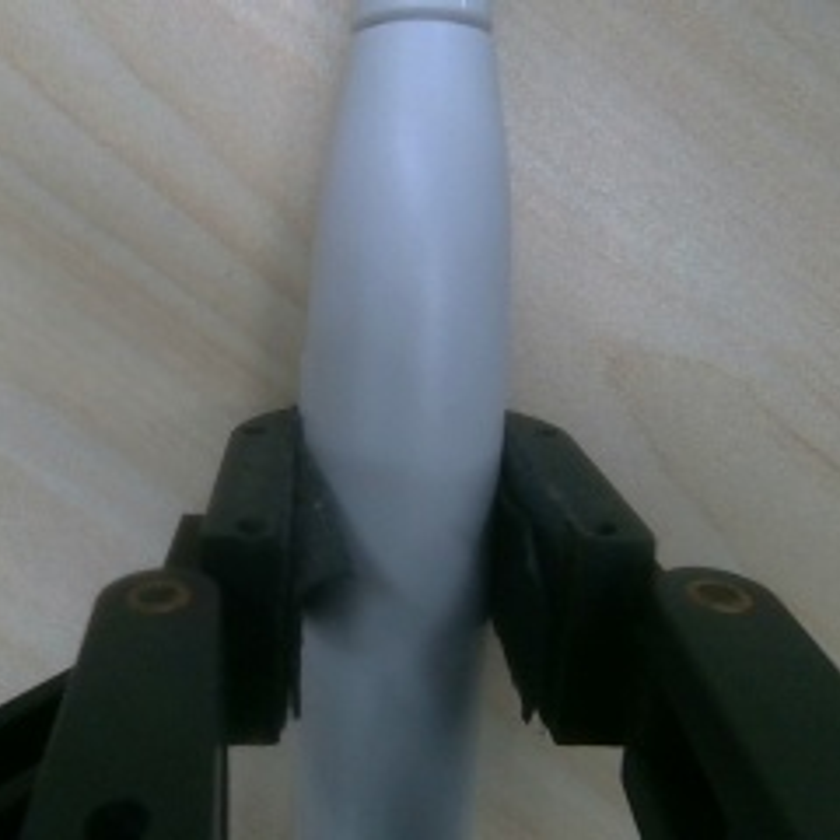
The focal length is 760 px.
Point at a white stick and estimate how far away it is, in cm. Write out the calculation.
Position in the image: (407, 330)
Opposite edges: (305, 419), (501, 420)
Span in pixels = √((501 - 305)² + (420 - 419)²) = 196 px
True span ≈ 2.2 cm
Distance = focal length × true span / span in pixels = 760 × 2.2 / 196 = 8.5 cm
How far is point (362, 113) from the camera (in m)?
0.081
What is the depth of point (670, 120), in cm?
10.4
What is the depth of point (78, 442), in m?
0.114
